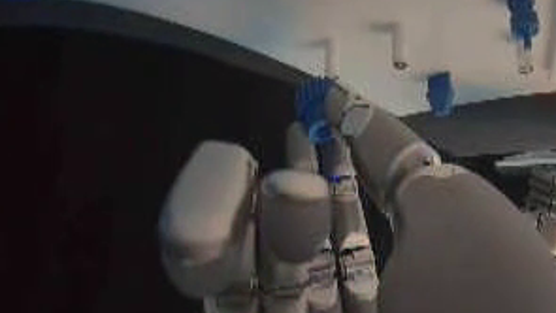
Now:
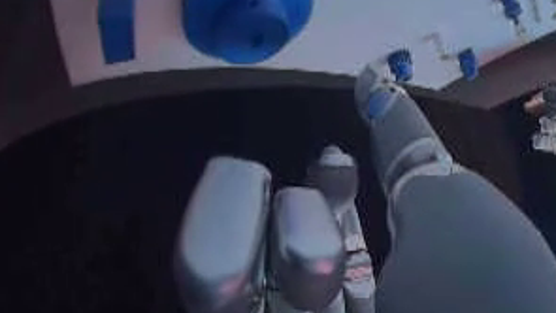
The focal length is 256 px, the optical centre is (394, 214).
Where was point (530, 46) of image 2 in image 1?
[526, 99]
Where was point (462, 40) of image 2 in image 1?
[436, 54]
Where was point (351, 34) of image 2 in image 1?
out of view
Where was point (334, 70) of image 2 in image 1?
[229, 40]
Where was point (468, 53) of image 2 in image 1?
[443, 79]
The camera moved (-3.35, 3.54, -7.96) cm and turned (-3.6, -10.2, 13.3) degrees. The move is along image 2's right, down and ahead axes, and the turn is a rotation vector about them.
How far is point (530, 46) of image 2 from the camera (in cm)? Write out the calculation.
In image 1: (526, 99)
Lens distortion: too large to triangulate
Depth by eye ≈ 27.4 cm
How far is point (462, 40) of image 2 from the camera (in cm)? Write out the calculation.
In image 1: (436, 54)
Lens distortion: too large to triangulate
Depth by eye ≈ 22.1 cm
